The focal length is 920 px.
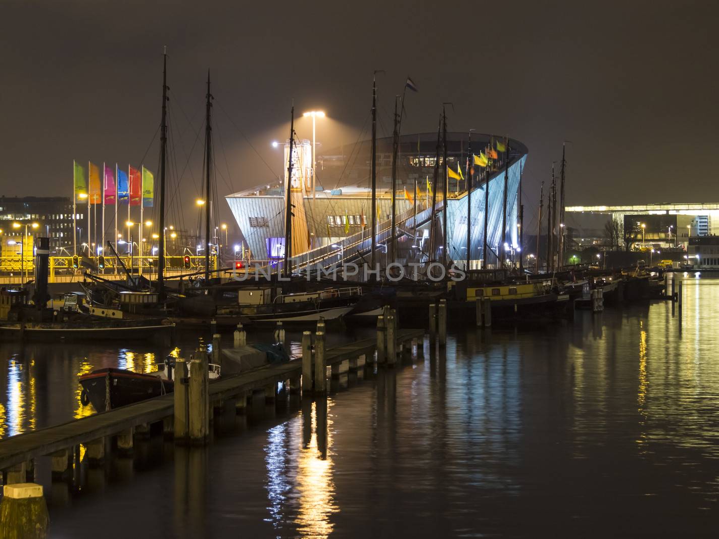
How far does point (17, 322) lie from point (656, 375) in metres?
31.2

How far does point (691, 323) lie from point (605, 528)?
4844 centimetres

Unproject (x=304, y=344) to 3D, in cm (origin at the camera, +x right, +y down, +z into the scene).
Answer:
(-150, 205, 2520)

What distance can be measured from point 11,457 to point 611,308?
213ft

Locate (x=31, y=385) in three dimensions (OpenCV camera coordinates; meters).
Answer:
(-11.34, 4.02, 31.68)

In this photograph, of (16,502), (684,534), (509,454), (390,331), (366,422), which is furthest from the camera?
(390,331)

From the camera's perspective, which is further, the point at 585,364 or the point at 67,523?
the point at 585,364

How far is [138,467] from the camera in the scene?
714 inches

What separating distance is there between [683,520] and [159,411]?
1042cm

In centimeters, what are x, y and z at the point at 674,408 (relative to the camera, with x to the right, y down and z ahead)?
(881, 388, 2584)

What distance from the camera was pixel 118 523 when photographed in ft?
48.6

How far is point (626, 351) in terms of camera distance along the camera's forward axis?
41666 mm

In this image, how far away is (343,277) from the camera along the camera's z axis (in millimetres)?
73927

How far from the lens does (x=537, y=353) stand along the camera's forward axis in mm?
40390

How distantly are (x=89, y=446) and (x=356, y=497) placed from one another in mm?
5606

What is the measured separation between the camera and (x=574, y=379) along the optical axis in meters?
32.3

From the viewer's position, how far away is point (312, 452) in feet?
64.7

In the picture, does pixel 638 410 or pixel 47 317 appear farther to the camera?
pixel 47 317

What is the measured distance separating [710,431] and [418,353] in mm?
17958

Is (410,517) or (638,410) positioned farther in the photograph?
(638,410)

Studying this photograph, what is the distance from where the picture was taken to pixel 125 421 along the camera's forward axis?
18.1 meters

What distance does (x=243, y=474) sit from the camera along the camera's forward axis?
17815 millimetres

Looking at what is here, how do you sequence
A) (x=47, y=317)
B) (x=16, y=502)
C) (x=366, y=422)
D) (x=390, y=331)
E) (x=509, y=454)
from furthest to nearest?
(x=47, y=317), (x=390, y=331), (x=366, y=422), (x=509, y=454), (x=16, y=502)
